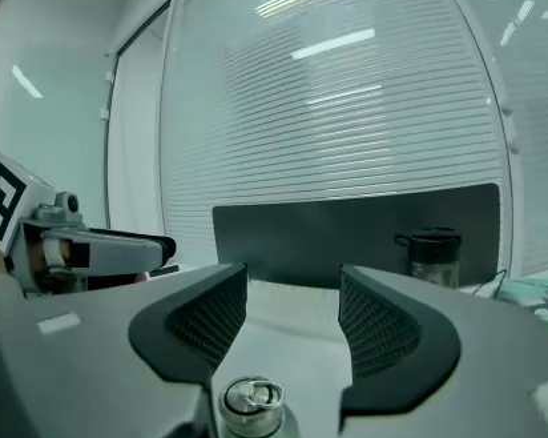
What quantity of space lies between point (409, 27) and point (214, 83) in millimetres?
676

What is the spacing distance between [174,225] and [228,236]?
0.343 m

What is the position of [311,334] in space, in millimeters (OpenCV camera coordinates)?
(69, 228, 379)

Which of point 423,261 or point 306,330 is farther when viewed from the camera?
point 306,330

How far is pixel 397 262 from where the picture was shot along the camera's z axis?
424 mm

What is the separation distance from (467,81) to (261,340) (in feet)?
2.409

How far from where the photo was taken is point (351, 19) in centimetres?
35.6

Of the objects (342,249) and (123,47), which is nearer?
(342,249)

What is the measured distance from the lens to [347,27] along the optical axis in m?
0.370

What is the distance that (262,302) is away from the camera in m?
0.496

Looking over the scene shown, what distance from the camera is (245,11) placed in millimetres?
508

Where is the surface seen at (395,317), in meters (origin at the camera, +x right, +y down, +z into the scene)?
(0.046, 0.041, 0.070)

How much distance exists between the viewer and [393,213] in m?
0.406

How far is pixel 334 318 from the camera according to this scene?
39.3cm

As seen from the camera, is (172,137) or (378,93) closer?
(378,93)

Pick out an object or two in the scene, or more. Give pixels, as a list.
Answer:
- bottle (256, 428)
- lid (250, 398)

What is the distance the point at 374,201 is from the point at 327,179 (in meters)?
0.134

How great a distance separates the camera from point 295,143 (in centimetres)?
52.0
